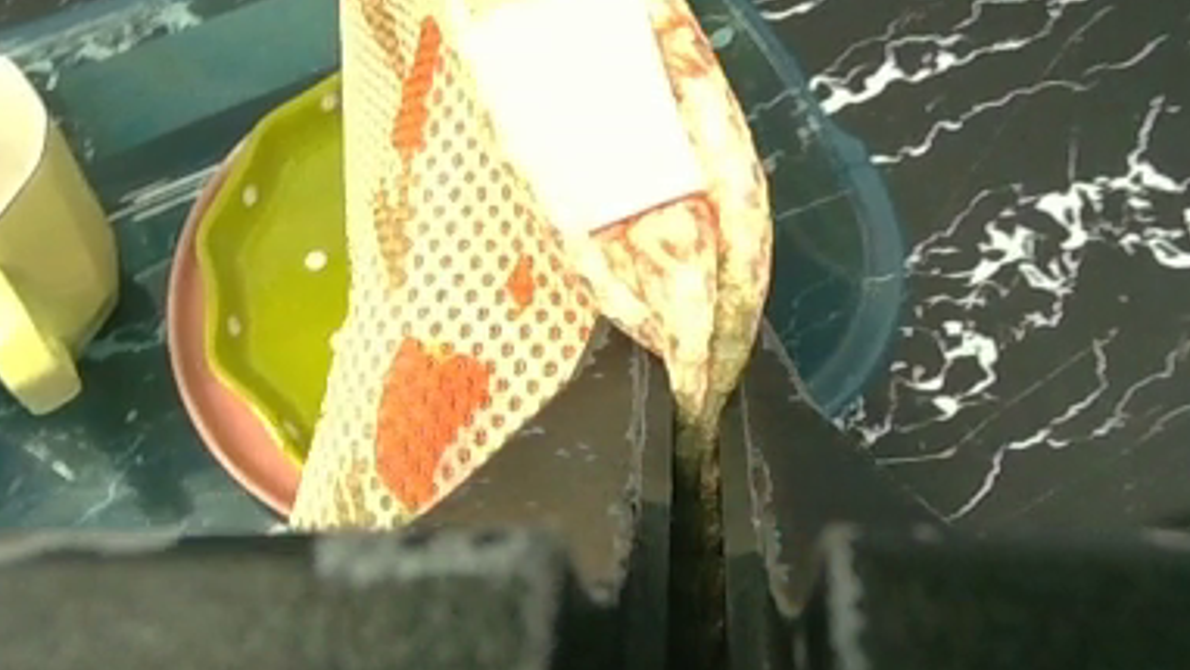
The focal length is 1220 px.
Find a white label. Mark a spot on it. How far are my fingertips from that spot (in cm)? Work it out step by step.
Where the fingertips would meet: pixel (698, 325), depth ≈ 14.9 cm
White label: pixel (565, 57), depth ≈ 10.9 cm
Ahead = object depth - fingertip depth = 10.9 - 14.9 = -4.0 cm
Right of the fingertips ≈ -1.1 cm
Down from the fingertips ≈ -2.9 cm
Straight-line distance = √(ahead² + right² + down²) = √((-4.0)² + (-1.1)² + (-2.9)²) = 5.1 cm
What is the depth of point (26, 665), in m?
0.032
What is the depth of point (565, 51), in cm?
10.9
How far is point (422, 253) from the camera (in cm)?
16.6
